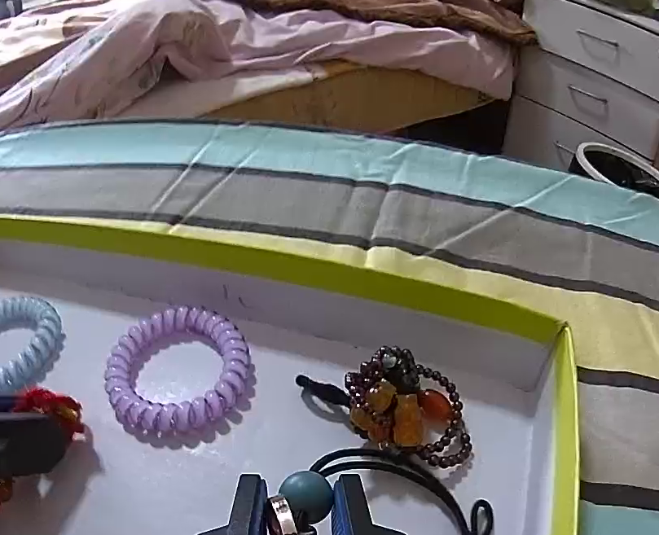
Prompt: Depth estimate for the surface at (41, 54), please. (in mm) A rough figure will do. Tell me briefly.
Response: I'd estimate 763 millimetres.

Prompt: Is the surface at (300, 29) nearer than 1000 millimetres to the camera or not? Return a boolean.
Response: True

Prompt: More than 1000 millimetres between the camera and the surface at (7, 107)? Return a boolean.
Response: False

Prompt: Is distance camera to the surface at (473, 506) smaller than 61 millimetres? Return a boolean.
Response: False

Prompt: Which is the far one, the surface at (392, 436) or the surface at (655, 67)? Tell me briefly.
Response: The surface at (655, 67) is further.

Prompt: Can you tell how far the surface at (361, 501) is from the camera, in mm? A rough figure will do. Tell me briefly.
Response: Its depth is about 100 millimetres.

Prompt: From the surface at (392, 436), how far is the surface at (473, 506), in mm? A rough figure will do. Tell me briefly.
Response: I get 33 millimetres.

